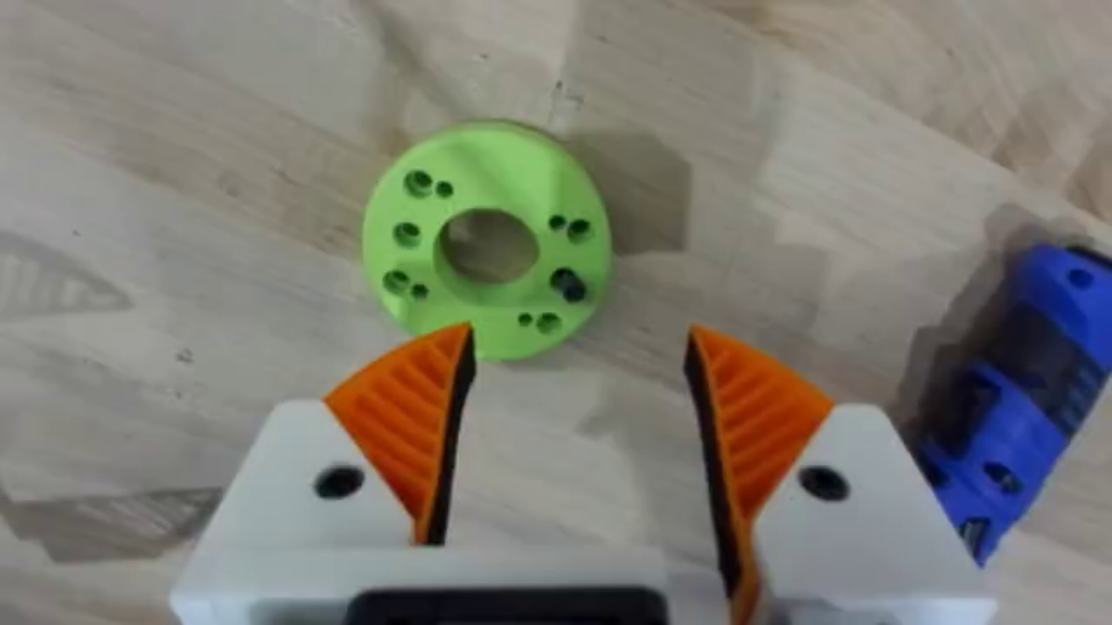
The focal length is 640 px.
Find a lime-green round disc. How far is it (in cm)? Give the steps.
Position in the image: (489, 165)
Edge pixels: (364, 240), (610, 240)
Apparent size = 610 - 364 = 246 px
Actual size ≈ 8.8 cm
Distance from the camera = focal length · actual size / apparent size = 640 · 8.8 / 246 = 22.9 cm
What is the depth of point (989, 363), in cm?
24.8
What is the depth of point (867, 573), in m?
0.10
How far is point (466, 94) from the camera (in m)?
0.22
